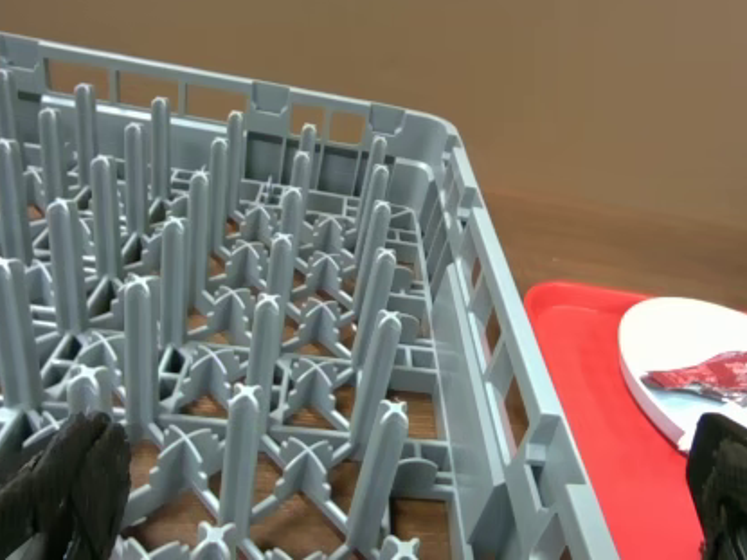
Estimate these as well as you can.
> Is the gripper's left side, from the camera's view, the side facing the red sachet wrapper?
no
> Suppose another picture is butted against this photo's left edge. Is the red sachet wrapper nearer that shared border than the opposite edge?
no
